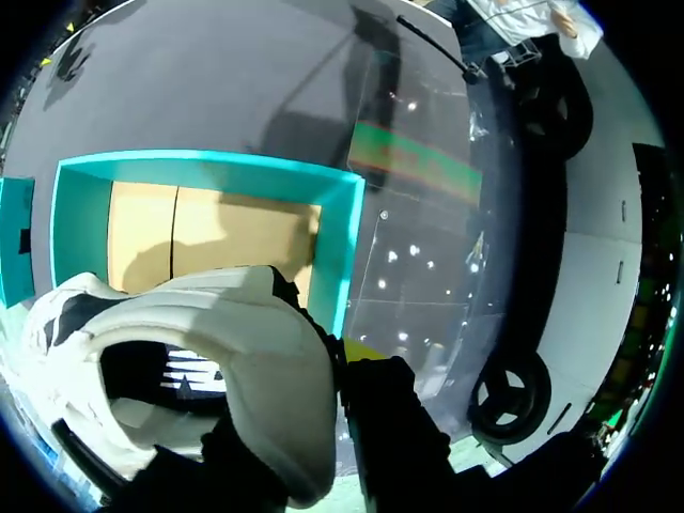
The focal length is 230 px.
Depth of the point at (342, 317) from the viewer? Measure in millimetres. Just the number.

201

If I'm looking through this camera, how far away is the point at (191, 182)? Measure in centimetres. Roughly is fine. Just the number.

23

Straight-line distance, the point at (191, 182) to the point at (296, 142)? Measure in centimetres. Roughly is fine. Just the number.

16

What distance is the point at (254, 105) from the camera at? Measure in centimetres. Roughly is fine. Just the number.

27

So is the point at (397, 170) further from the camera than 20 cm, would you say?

yes

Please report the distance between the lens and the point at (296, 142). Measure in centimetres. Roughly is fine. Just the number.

29

